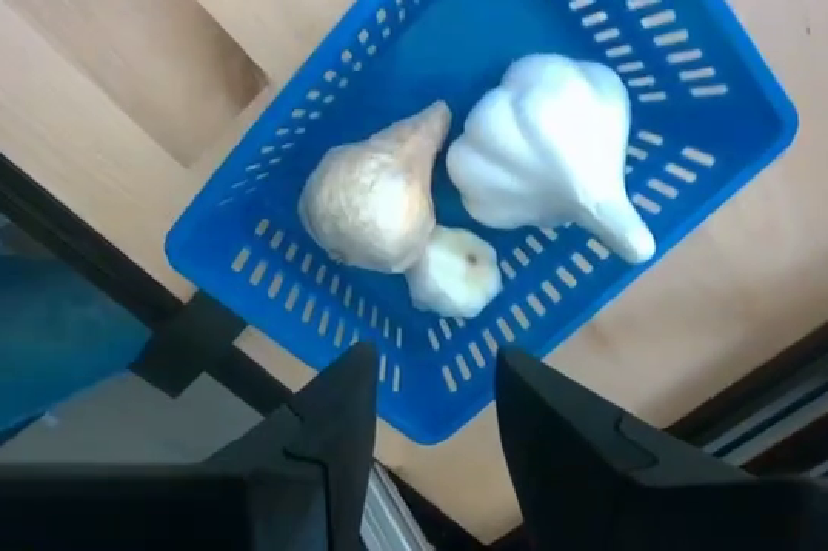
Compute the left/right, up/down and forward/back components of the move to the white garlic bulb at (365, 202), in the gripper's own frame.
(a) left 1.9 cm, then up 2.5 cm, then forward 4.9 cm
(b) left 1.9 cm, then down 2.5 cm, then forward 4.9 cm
(a)
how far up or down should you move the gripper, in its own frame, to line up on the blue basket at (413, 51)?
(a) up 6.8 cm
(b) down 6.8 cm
(a)
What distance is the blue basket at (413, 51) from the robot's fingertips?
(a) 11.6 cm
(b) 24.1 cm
(a)
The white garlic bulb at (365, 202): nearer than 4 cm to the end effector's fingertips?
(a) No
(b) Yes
(a)
